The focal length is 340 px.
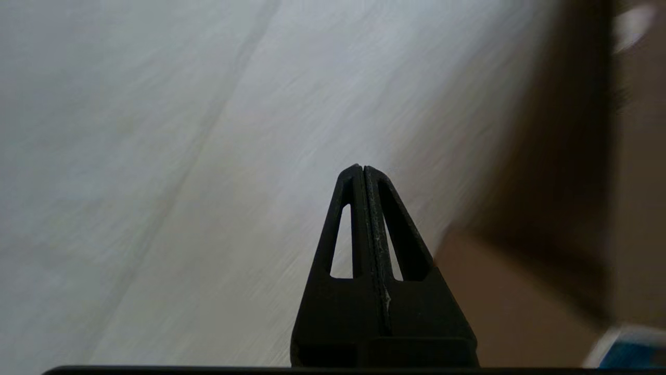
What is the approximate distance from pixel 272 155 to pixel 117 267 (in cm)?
11.6

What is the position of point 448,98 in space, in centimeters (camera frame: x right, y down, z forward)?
(7.6, -6.1, 21.9)

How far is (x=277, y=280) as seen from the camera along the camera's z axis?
0.779 ft

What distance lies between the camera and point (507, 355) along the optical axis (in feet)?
0.59

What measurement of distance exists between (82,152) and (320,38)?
0.14m

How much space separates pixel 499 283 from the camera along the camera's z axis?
0.20 m

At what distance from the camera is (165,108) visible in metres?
0.18

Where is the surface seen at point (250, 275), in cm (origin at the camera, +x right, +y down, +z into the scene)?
(-5.6, 5.7, 23.0)

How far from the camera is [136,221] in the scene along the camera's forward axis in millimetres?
197

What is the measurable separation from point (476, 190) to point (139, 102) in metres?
0.23

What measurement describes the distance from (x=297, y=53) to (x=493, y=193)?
6.95 inches

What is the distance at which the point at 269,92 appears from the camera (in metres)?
0.19

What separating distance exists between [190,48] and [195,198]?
0.08 meters

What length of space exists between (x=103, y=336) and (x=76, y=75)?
0.522 ft

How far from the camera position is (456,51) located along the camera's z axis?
8.39 inches

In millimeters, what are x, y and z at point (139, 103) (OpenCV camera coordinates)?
(-101, -46, 176)

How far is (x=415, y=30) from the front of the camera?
0.659 feet

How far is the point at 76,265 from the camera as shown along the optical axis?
0.640 feet
